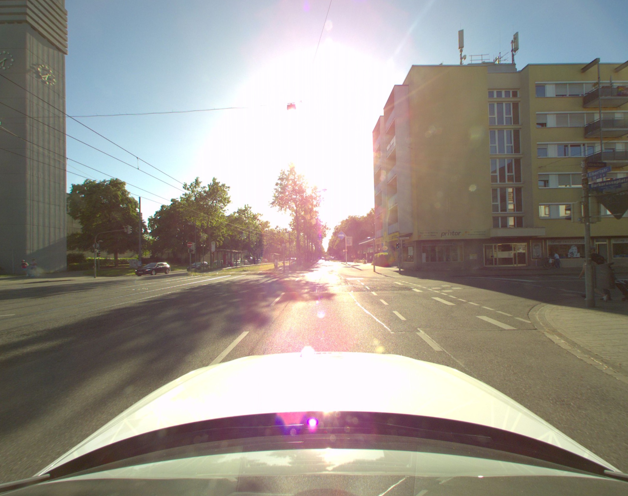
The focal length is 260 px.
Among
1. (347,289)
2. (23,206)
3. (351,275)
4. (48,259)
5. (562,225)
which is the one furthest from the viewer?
(48,259)

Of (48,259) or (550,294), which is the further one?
(48,259)

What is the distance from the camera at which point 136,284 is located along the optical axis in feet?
52.6

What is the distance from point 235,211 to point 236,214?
6.32 feet

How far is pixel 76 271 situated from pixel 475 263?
49271 millimetres

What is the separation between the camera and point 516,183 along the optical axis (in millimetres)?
26540

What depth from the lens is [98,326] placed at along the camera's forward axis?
5.71 m

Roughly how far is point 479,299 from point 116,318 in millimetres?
10627

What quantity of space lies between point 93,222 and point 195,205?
26.5 meters

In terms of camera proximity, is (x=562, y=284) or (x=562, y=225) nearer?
(x=562, y=284)

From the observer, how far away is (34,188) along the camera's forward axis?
109ft

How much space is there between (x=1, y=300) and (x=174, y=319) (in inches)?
382

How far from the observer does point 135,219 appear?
49.8 metres

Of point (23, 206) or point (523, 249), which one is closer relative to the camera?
point (523, 249)

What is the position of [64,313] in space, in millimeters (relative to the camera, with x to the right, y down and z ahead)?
(-7032, 1825, 7420)

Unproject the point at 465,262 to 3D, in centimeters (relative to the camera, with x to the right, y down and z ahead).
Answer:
(1547, 152, 2640)

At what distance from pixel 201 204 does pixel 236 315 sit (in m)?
30.1

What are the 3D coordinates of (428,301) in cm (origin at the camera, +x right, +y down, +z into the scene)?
(371, 171, 837)

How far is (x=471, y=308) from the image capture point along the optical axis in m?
7.16

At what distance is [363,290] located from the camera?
1125 centimetres

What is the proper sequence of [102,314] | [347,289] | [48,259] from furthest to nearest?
1. [48,259]
2. [347,289]
3. [102,314]

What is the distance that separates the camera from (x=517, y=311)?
671 centimetres

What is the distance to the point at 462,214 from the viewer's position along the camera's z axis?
25.4 metres
